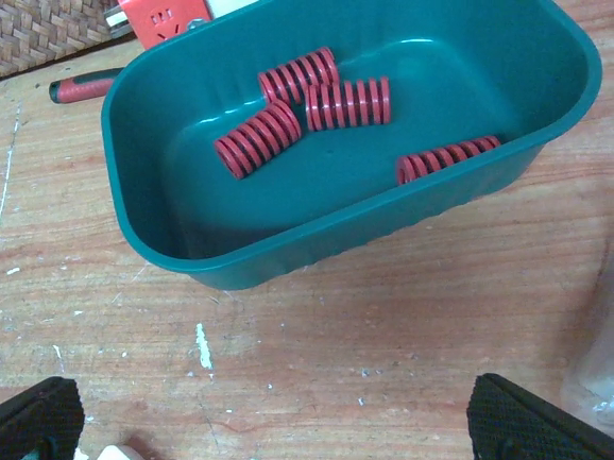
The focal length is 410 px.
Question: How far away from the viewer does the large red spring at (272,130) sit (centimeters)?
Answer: about 26.3 centimeters

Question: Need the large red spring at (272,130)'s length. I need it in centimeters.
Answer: about 5.4 centimeters

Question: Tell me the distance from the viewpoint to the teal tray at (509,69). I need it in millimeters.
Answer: about 243 millimeters

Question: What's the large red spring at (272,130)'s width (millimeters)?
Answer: about 29 millimeters

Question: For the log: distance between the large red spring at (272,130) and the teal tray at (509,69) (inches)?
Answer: about 5.7 inches

